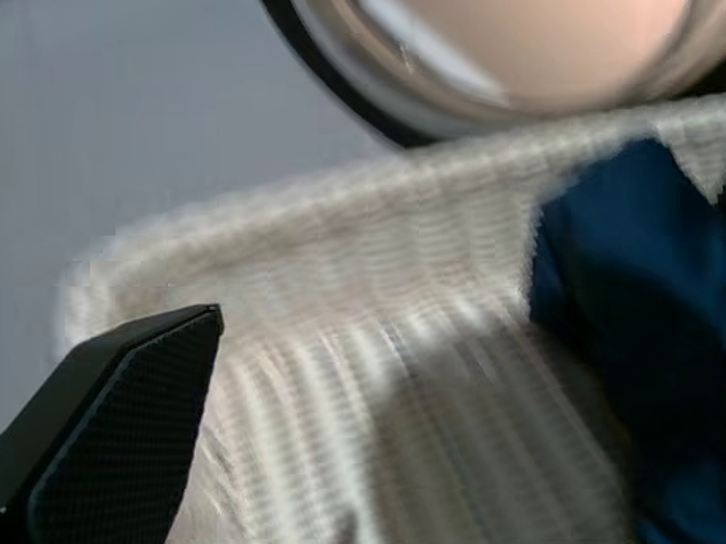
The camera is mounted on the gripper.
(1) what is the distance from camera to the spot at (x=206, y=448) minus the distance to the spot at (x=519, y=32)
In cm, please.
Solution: -10.1 centimeters
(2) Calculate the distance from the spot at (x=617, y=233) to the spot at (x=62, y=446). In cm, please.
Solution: 19.5 centimeters
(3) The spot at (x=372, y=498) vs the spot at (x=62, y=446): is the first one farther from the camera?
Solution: yep
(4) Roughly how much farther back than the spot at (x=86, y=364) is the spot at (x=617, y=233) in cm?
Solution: 13.0 centimeters
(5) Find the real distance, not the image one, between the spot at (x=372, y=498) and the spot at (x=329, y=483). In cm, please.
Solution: 1.7 centimeters
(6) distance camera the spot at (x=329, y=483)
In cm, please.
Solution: 22.6 centimeters
